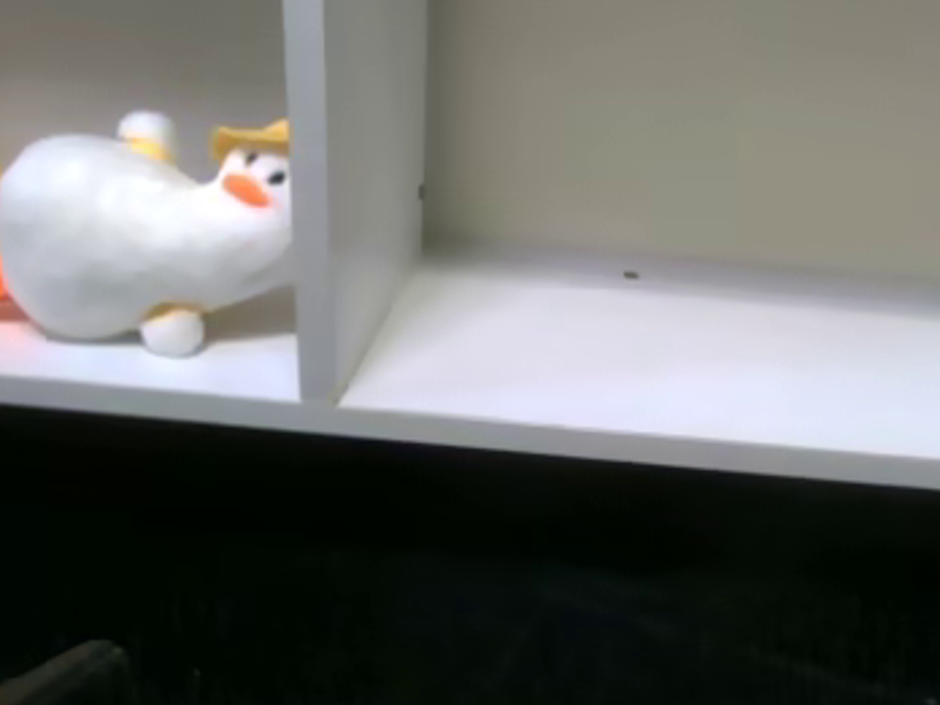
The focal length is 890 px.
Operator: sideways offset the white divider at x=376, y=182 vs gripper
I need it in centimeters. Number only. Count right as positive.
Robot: -8
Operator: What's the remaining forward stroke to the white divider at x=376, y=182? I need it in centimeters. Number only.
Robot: 27
